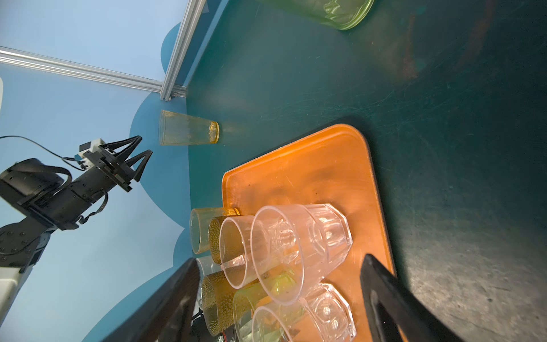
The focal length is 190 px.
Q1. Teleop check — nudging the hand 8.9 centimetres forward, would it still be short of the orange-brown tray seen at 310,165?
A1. Yep.

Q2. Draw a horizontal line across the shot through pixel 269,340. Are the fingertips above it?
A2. Yep.

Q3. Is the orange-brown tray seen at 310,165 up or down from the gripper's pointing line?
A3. It's down in the gripper's frame.

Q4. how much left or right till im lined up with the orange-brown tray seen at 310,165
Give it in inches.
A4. Just about 2.1 inches to the right.

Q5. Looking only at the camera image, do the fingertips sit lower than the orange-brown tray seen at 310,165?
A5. Yep.

